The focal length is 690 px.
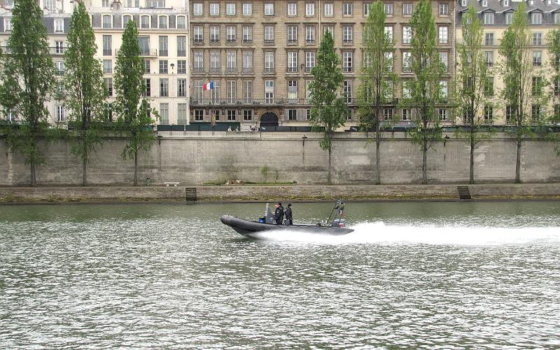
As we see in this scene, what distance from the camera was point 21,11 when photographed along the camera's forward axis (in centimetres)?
6875

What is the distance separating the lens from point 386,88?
249 feet

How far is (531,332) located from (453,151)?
5628cm

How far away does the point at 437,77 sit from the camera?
74.9 metres

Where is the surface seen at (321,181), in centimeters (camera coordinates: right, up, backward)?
(464, -74, -7650)

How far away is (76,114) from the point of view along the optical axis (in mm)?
70375

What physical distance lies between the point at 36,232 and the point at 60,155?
29516 millimetres

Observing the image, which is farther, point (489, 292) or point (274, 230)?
point (274, 230)

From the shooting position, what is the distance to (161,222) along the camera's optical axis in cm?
5103

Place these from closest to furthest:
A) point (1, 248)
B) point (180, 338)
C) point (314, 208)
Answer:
point (180, 338), point (1, 248), point (314, 208)

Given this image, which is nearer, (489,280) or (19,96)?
(489,280)

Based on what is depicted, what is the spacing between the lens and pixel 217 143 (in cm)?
7612

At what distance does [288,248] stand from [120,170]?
129ft

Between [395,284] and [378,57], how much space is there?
49323 mm

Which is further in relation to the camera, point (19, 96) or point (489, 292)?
point (19, 96)

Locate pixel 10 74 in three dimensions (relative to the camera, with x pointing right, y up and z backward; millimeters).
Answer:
(-26970, 10065, -68875)

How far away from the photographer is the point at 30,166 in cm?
7206

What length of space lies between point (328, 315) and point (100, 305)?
8928mm

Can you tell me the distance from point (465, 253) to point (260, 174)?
40.5 m

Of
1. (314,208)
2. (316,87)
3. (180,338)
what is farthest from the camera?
(316,87)

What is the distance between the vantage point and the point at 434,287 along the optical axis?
29.7 metres

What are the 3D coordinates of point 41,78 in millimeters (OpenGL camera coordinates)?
(-24122, 9812, -69562)

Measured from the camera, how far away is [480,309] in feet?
85.6
